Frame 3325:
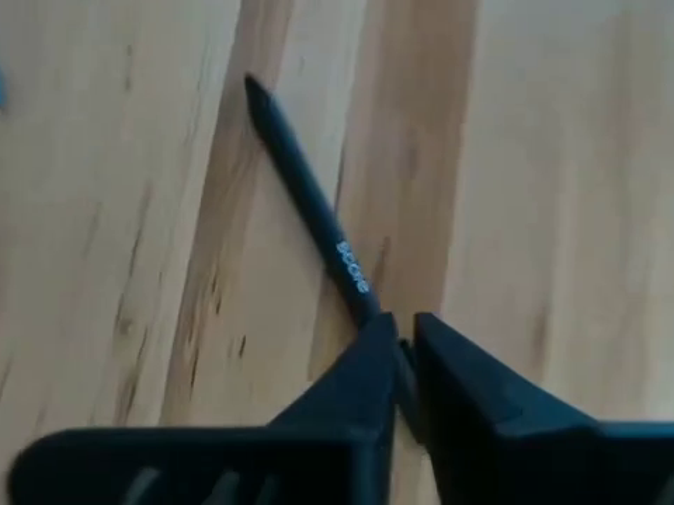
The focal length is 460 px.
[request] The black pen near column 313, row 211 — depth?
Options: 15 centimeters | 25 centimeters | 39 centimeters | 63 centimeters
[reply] 15 centimeters
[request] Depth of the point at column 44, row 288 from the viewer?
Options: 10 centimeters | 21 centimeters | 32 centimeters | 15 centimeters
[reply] 15 centimeters
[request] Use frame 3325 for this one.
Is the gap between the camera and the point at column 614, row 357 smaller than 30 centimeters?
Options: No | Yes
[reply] Yes
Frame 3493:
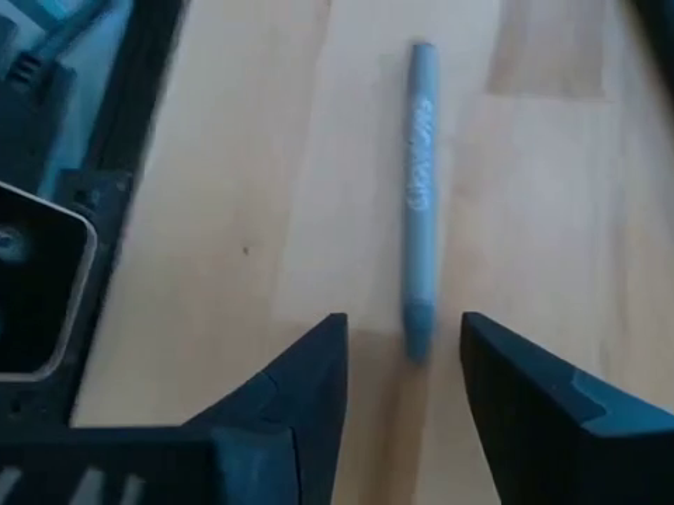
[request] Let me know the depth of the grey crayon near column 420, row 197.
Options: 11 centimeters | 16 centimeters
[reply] 11 centimeters
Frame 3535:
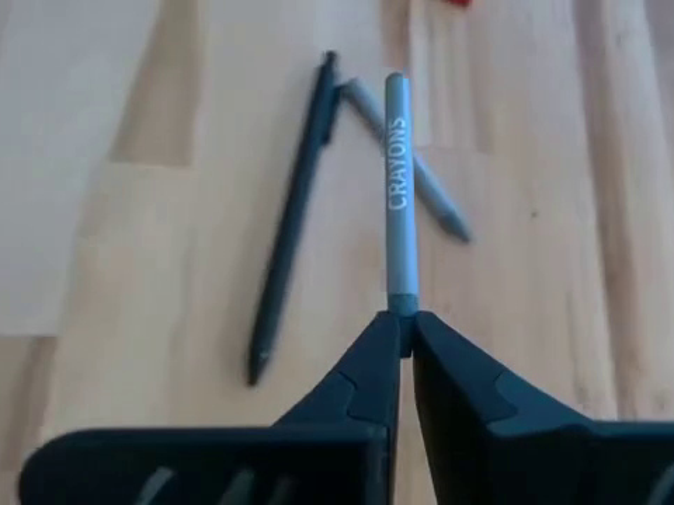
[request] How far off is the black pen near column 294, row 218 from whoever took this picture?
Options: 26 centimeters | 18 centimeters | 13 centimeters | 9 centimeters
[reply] 18 centimeters
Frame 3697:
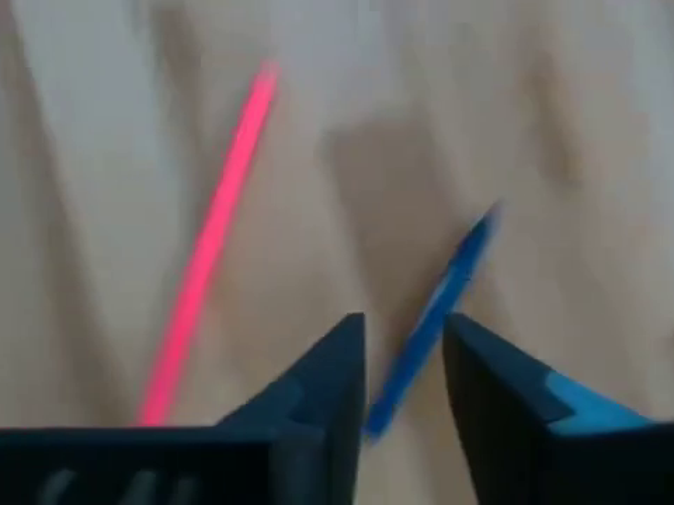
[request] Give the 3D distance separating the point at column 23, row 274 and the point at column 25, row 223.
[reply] 2 centimeters
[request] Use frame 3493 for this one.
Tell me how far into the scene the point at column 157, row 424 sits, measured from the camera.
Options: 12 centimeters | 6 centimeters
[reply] 12 centimeters
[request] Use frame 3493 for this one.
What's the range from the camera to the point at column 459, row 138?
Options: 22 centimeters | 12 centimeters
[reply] 12 centimeters
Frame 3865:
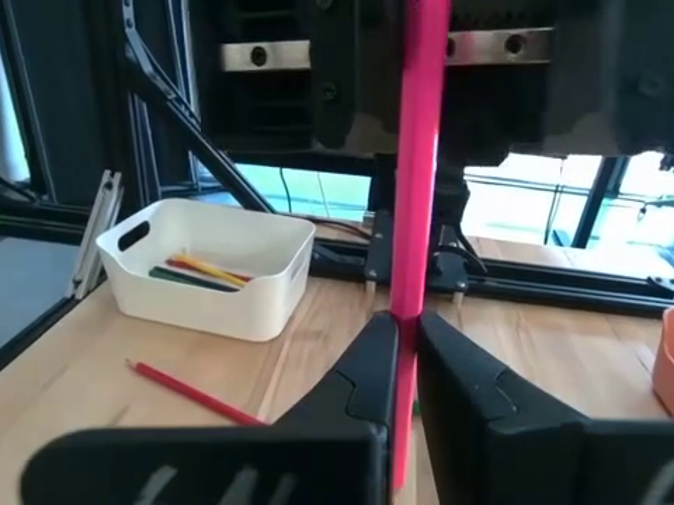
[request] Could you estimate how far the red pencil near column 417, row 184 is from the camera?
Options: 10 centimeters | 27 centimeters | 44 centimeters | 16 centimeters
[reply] 10 centimeters
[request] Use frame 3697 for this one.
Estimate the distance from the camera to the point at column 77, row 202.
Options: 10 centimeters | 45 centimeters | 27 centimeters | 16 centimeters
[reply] 16 centimeters
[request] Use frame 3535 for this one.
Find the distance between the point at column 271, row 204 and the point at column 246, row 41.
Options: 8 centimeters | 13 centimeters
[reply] 8 centimeters
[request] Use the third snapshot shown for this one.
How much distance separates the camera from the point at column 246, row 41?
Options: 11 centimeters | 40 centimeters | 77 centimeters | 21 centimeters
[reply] 21 centimeters
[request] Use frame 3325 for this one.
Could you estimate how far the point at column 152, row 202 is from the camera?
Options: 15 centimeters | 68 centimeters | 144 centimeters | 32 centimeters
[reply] 15 centimeters
